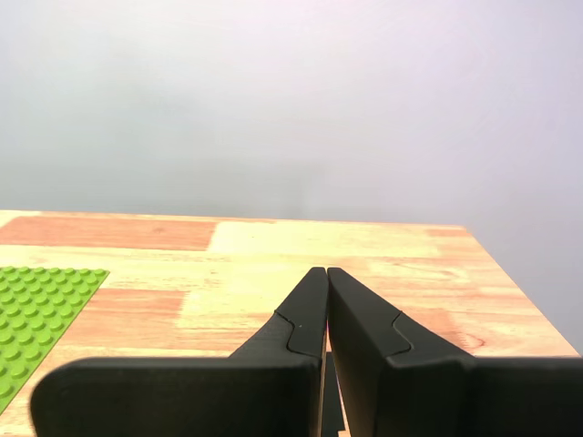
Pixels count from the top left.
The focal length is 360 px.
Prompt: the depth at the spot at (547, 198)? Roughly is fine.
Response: approx. 1.07 metres

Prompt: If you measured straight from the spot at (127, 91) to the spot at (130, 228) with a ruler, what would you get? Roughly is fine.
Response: approx. 0.61 metres

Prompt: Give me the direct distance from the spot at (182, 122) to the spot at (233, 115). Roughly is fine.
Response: approx. 0.14 metres

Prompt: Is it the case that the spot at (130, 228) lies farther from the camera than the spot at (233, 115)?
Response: nope

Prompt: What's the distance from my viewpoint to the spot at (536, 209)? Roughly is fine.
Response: approx. 1.09 metres

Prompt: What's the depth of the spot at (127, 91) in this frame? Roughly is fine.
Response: approx. 0.94 metres

